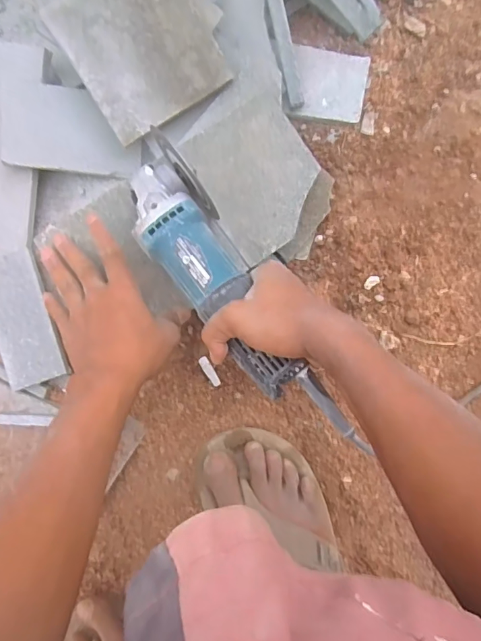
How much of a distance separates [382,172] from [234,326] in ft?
1.03

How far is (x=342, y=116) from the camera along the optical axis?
0.55 m

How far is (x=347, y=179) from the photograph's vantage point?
1.834ft

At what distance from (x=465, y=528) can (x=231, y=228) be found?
35.1cm

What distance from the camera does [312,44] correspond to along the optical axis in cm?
58.6

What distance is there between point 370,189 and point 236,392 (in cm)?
29.0

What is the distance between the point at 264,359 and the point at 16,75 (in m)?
0.43

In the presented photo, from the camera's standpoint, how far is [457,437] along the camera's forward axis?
268 mm

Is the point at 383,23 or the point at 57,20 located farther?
the point at 383,23

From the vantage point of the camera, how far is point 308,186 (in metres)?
0.51

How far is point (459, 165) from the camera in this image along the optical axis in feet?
1.77

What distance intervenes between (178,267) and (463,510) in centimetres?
28.4

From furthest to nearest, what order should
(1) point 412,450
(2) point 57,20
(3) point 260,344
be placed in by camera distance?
(2) point 57,20
(3) point 260,344
(1) point 412,450

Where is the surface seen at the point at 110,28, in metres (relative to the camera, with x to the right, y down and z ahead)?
(-0.136, -0.305, 0.483)

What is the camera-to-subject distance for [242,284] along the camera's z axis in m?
0.41

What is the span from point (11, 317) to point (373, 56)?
1.747 feet

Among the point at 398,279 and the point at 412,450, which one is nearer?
the point at 412,450

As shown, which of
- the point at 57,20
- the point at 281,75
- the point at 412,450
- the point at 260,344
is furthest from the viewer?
the point at 281,75

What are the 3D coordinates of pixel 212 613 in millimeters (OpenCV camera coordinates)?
(-7, 76, 120)

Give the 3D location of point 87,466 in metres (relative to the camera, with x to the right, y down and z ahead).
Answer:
(-0.106, 0.102, 0.323)

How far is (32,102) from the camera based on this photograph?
1.717ft

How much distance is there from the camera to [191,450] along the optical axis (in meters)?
0.53
